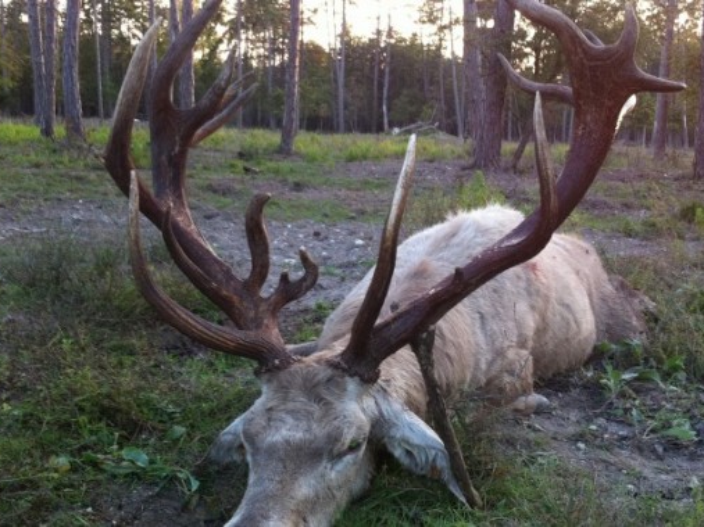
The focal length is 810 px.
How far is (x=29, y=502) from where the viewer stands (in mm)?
3094

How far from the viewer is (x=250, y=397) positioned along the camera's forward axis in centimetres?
416

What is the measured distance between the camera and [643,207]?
12.3 meters

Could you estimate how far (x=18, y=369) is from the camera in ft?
14.3

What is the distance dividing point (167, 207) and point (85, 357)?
1.20 m

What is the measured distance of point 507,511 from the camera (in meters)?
3.15

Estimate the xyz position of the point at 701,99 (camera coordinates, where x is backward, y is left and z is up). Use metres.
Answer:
(-16.66, -7.14, 3.36)

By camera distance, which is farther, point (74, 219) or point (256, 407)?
point (74, 219)

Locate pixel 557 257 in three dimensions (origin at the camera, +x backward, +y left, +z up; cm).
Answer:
(-544, -137, 4)

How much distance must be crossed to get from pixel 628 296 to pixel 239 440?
362 centimetres

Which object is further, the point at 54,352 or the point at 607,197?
the point at 607,197

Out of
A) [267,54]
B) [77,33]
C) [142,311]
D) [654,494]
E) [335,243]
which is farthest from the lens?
[267,54]

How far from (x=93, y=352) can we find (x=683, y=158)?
23.5m

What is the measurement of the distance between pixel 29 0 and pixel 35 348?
719 inches

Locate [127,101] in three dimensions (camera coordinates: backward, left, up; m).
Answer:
(-3.60, 1.00, 0.72)

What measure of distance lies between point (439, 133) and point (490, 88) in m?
24.7

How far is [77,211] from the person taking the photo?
9627mm

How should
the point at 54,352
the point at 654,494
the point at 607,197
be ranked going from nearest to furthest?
the point at 654,494
the point at 54,352
the point at 607,197

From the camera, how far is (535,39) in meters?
17.1

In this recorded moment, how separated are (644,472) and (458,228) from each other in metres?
1.89

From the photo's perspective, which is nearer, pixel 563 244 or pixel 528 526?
pixel 528 526

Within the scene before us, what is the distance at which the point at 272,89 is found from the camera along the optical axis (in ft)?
161

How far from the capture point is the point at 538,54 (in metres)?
17.2
